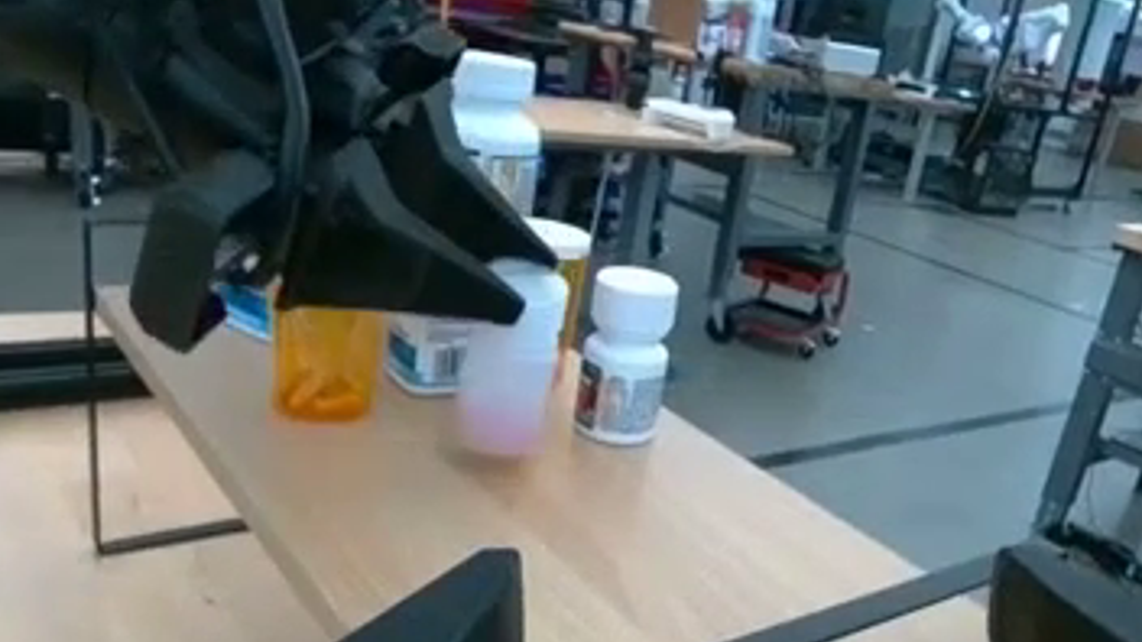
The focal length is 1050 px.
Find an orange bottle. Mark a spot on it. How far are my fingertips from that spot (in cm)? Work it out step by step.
Where the fingertips would meet: pixel (754, 583), depth ~ 10.9 cm
Orange bottle: pixel (329, 351), depth ~ 39.9 cm
Forward = object depth - fingertip depth = 39.9 - 10.9 = 29.0 cm
Right of the fingertips ~ -13.4 cm
Down from the fingertips ~ -3.9 cm
Straight-line distance = sqrt(forward**2 + right**2 + down**2) = sqrt(29.0**2 + (-13.4)**2 + (-3.9)**2) = 32.2 cm
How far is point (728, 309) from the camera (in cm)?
368.1
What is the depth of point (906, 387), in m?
3.545
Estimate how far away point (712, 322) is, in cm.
371.3
